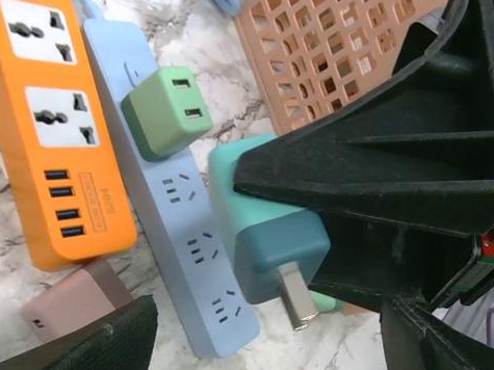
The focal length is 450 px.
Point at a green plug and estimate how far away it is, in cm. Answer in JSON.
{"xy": [164, 107], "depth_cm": 25.4}
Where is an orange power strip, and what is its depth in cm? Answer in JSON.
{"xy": [24, 27], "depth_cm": 24.1}
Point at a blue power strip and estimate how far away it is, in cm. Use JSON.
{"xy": [216, 315], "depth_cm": 29.6}
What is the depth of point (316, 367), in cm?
39.8
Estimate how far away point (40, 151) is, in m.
0.23
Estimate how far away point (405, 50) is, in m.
0.24
